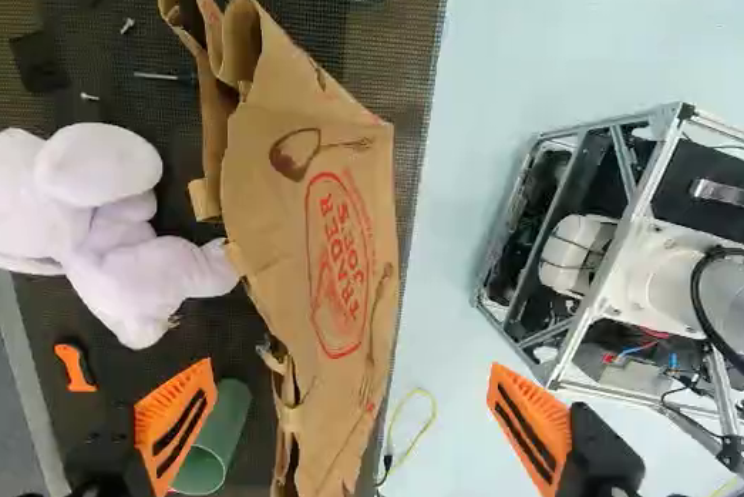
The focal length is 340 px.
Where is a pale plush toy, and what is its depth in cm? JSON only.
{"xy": [61, 205], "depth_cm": 33.6}
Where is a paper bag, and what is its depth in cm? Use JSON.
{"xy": [296, 155], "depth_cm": 25.8}
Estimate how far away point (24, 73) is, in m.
0.434
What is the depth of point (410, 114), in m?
0.454
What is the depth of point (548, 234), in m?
0.830
